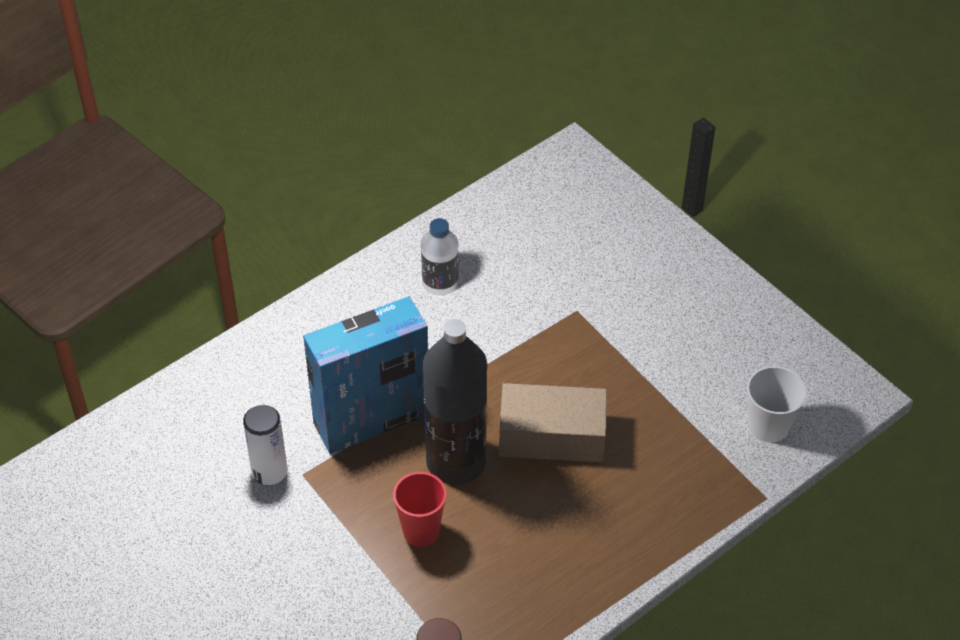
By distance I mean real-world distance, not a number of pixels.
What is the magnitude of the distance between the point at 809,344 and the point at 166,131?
1.988m

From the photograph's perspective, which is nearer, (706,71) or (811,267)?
(811,267)

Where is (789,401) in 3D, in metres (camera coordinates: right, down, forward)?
(0.459, 0.121, 2.600)

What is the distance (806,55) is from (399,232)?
1845 mm

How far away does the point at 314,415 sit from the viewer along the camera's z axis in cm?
258.4

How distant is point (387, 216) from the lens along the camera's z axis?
13.161ft

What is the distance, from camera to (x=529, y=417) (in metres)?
2.542

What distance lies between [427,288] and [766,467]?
603mm

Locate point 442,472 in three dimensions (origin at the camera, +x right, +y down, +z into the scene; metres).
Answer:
(-0.054, 0.220, 2.532)

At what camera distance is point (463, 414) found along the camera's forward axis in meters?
2.416

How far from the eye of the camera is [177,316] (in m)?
3.824

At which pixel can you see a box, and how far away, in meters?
(367,373), 2.479 meters

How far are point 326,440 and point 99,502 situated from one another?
0.337m

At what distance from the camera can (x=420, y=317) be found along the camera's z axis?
8.107 ft

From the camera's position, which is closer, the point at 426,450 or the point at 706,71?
the point at 426,450

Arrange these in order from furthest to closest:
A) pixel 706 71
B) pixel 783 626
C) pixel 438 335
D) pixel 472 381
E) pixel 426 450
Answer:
pixel 706 71, pixel 783 626, pixel 438 335, pixel 426 450, pixel 472 381

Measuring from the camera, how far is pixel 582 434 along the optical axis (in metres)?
2.524

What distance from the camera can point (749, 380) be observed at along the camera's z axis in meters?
2.559
